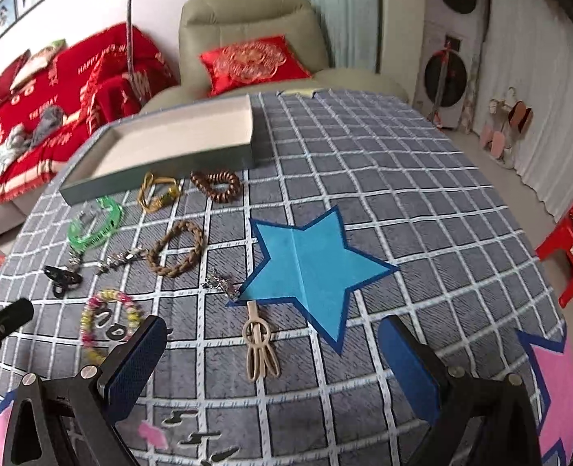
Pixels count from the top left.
Operator: Camera-to-blue paper star located at column 311, row 266 range (mm)?
Robot: approx. 205 millimeters
Operator: What distance separates the beige hair clip located at column 260, row 347 from the camera (mm)?
Robot: approx. 156 millimeters
Operator: Point column 380, row 44: how much farther than point column 462, row 316 (mm)?
Robot: approx. 763 millimeters
Operator: Which sits in front relative to the camera, point column 297, row 38 or point column 386, row 249?
Robot: point column 386, row 249
Operator: What's the as-the-crow-flies distance from point column 479, row 333 to point column 380, row 44 (mm)?
Robot: approx. 1320 millimeters
Operator: Is point column 397, row 150 at less than 200 millimeters from the camera?
Robot: no
Operator: Depth-wise, which is further back, point column 238, row 212 or point column 479, row 333?
Robot: point column 238, row 212
Operator: need distance point column 238, row 212 to the blue paper star located at column 311, row 266
Give it in mm.
Robot: approx. 101 millimeters
